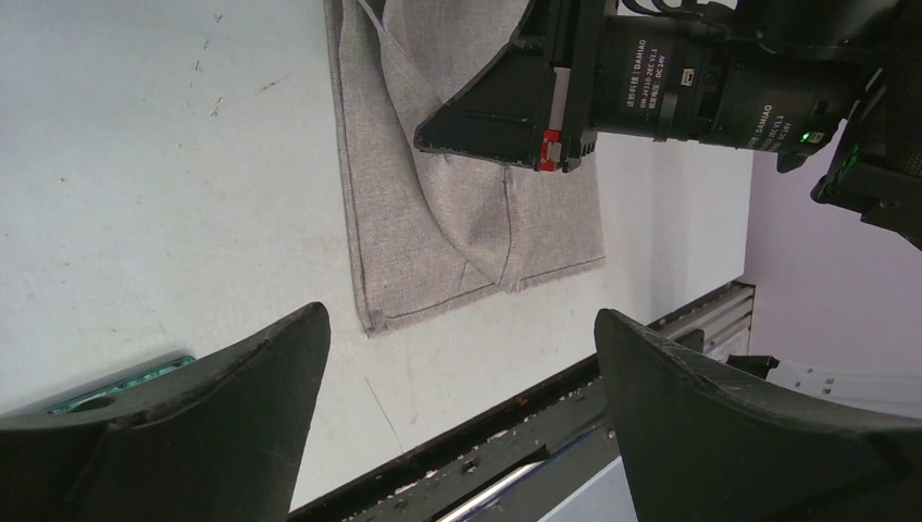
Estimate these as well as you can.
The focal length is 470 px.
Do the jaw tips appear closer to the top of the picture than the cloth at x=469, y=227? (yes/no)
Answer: No.
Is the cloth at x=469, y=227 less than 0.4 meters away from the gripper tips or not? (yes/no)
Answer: Yes.
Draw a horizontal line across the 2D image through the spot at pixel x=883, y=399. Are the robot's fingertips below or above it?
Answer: Above.
